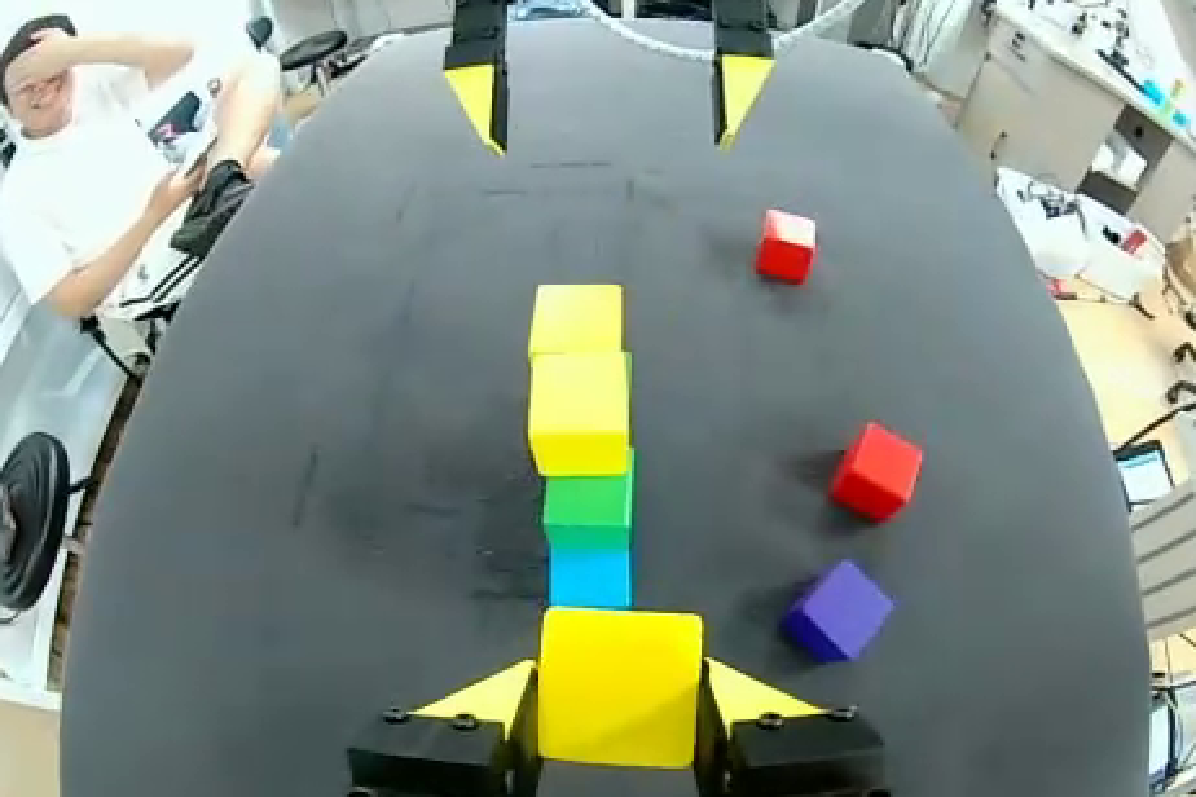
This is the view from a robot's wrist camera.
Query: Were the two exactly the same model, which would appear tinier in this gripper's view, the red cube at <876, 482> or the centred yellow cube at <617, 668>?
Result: the red cube
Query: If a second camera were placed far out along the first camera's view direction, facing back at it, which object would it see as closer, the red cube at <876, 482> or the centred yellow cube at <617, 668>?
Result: the red cube
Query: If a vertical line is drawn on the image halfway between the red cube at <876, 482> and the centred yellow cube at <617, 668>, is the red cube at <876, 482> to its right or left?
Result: right
